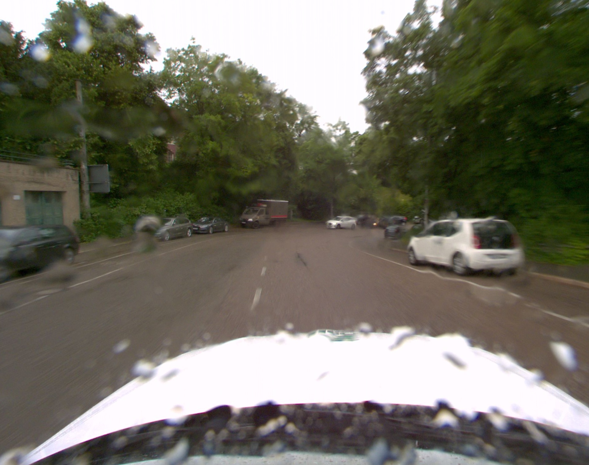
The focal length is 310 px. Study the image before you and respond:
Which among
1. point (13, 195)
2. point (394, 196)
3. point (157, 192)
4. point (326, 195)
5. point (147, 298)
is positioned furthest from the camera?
point (394, 196)

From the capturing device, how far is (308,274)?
8.33 meters

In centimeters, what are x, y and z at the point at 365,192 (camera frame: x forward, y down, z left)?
(4833, -641, -1165)

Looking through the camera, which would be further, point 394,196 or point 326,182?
point 394,196

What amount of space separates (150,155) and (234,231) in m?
8.81

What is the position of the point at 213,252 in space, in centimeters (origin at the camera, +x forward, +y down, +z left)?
(1414, 85, 344)

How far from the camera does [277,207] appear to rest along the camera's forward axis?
3516cm

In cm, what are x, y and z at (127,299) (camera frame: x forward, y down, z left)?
(672, 131, 329)

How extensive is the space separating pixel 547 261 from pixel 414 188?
47.1 ft

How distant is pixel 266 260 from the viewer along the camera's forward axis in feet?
37.0

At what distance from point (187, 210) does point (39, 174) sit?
1269 cm

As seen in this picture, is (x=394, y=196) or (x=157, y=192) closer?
(x=157, y=192)

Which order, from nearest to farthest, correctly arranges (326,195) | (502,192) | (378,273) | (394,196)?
1. (378,273)
2. (502,192)
3. (326,195)
4. (394,196)

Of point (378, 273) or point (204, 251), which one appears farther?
point (204, 251)

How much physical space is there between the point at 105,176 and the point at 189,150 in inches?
577

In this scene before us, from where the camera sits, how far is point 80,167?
1974 centimetres

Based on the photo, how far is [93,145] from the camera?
23.2m

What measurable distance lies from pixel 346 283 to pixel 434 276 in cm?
229

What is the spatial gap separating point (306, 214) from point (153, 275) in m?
43.3

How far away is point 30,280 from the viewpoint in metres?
9.51

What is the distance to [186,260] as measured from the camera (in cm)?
1194

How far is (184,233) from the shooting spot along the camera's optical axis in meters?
22.3

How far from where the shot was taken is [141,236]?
19487 millimetres
